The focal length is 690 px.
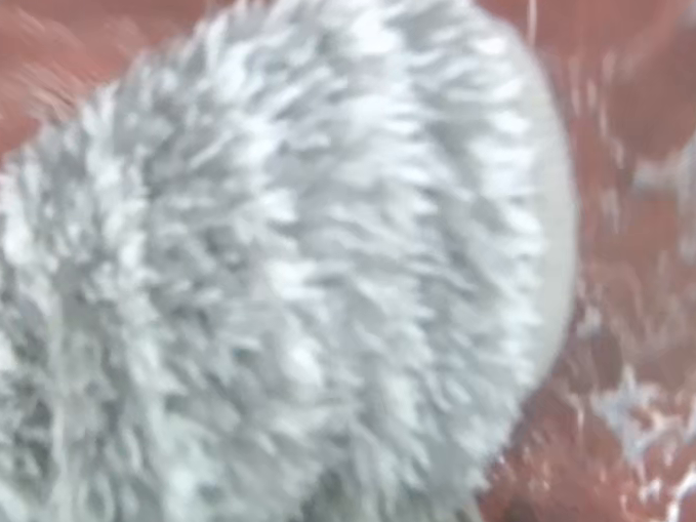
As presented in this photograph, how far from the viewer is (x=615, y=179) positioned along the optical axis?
0.162m

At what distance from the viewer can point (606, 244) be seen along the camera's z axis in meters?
0.162

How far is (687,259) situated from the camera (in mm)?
165

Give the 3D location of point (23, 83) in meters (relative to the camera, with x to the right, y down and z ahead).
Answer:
(-0.072, -0.037, 0.140)

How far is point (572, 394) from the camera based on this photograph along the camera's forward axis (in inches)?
6.45

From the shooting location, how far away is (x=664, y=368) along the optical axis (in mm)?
166

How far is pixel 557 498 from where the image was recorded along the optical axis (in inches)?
6.50

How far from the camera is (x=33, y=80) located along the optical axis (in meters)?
0.140

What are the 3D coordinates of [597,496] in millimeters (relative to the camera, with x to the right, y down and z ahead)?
(48, 45, 166)

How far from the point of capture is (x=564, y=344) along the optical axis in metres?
0.163

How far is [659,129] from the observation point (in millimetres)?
162
